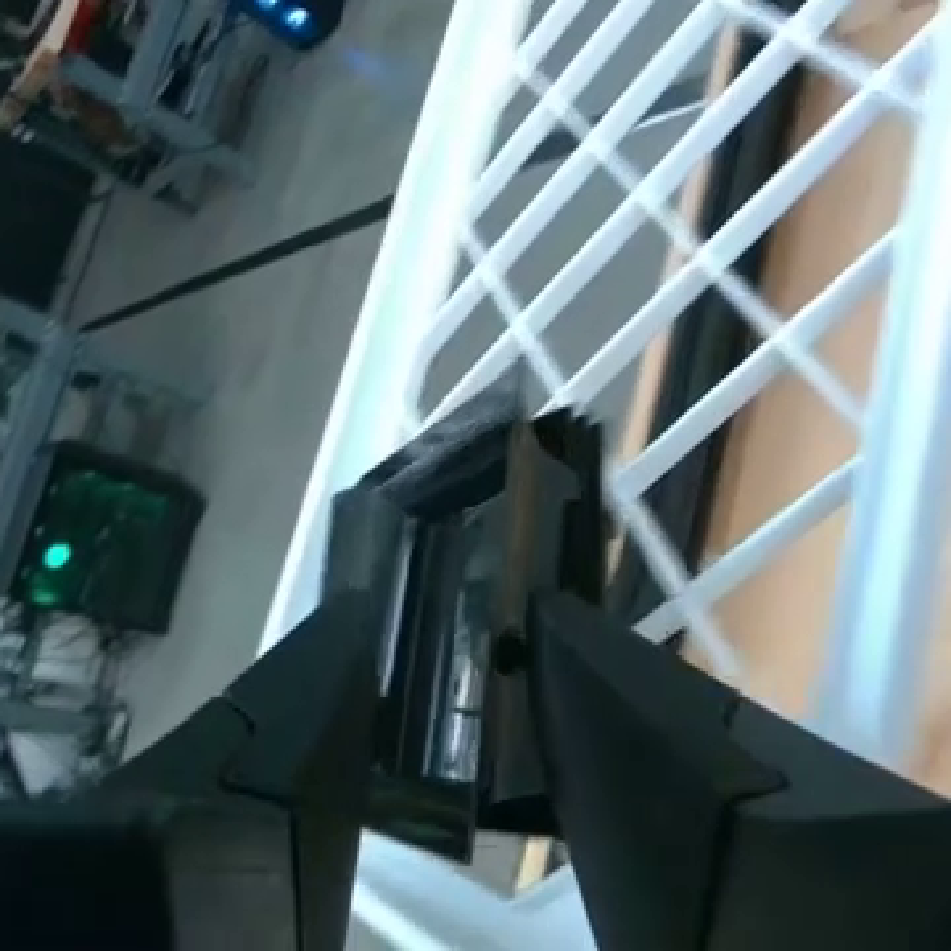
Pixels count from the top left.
[request] Find the gripper displacement, left-right and up-down in the camera view, that aligns it with the white rack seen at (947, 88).
[reply] right: 6.4 cm; up: 6.6 cm
[request] Going 1.3 cm along the direction the fingers point: short of the white rack still? Yes or no?
[reply] yes
